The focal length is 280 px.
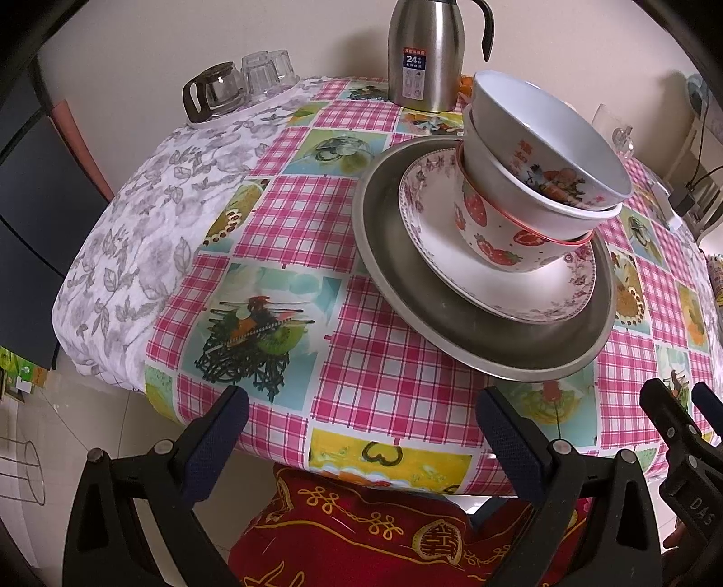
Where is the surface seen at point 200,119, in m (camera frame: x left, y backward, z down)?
(0.321, -0.390, -0.386)

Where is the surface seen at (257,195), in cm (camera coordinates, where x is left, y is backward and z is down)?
(11.9, -28.7, -13.4)

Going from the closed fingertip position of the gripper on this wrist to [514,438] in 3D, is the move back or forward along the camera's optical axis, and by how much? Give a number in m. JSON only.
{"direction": "back", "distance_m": 0.055}

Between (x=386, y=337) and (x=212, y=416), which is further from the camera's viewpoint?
(x=386, y=337)

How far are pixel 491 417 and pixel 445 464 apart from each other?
0.094 m

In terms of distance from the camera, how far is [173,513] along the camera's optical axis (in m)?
0.039

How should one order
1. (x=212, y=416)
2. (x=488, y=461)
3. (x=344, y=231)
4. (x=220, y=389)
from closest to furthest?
(x=212, y=416) → (x=488, y=461) → (x=220, y=389) → (x=344, y=231)

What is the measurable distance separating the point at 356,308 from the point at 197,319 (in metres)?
0.141

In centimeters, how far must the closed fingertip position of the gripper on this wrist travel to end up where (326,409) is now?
6.3

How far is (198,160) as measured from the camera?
0.341 m

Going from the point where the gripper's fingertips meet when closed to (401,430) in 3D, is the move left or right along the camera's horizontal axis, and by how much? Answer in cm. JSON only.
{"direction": "right", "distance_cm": 2.8}

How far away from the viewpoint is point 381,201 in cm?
19.1

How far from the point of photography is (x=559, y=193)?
0.098 m

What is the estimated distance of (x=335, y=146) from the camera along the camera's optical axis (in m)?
0.323

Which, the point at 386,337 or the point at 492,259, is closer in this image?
the point at 492,259

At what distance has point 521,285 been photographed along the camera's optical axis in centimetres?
18.4

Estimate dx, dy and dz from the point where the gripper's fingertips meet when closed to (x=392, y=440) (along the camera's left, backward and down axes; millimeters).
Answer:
(-21, -39, 51)

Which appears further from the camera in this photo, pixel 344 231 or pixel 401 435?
pixel 344 231

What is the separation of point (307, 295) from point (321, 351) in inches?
2.13

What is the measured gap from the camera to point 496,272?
0.616 ft

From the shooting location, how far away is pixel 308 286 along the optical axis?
232 millimetres

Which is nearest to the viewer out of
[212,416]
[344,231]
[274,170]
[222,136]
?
[212,416]

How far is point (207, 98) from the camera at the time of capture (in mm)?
372

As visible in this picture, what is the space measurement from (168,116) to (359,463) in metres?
1.056

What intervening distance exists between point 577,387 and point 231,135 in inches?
22.83

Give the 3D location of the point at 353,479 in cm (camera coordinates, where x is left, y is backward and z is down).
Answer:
(0.5, -17.2, 12.1)

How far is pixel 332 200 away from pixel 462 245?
14.8 centimetres
